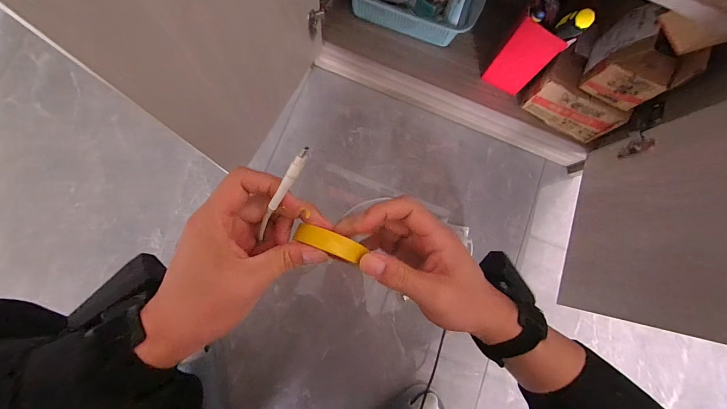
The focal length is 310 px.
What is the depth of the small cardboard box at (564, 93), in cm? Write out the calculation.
Edge pixels: (555, 57), (619, 126)
Physical size ≈ 18.3 cm
Size in pixels = √((619 - 555)² + (126 - 57)²) = 94 px
Distance = focal length · physical size / size in pixels = 310 · 18.3 / 94 = 60.4 cm
